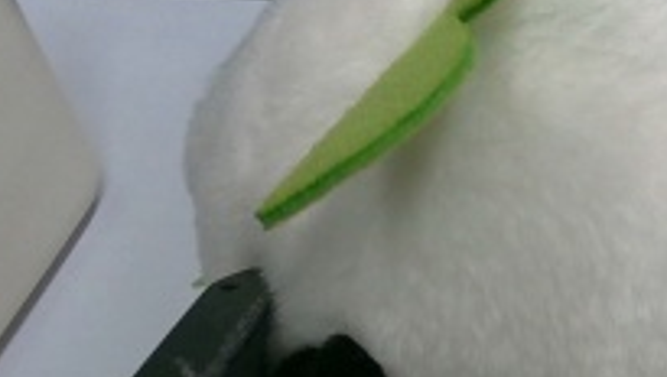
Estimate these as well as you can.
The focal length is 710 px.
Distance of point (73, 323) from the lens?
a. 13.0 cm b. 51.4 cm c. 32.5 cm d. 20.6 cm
c. 32.5 cm
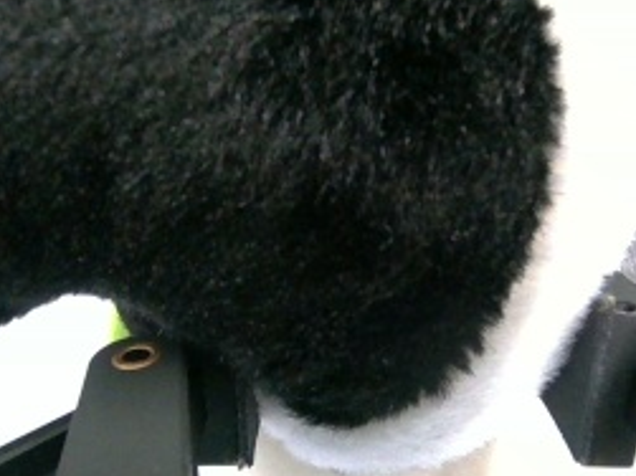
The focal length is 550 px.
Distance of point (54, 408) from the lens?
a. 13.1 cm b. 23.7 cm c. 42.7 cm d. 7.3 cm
b. 23.7 cm
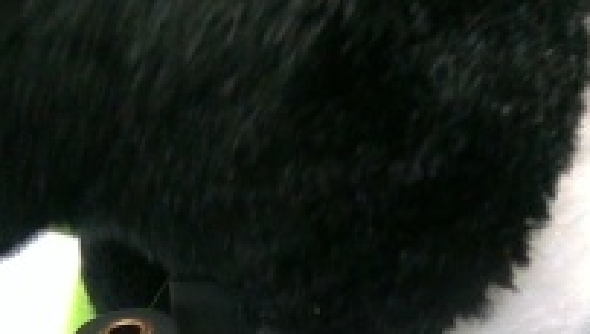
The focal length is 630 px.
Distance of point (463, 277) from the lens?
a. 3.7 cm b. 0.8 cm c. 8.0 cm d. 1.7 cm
c. 8.0 cm
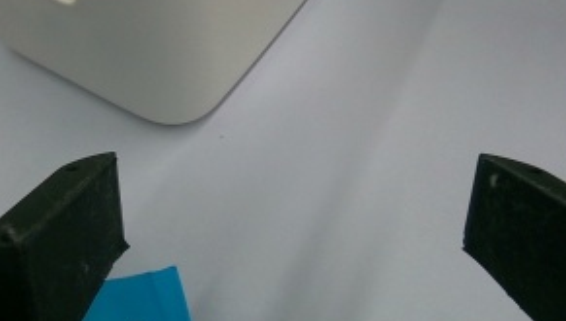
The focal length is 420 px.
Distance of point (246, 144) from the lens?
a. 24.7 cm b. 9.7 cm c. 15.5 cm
a. 24.7 cm
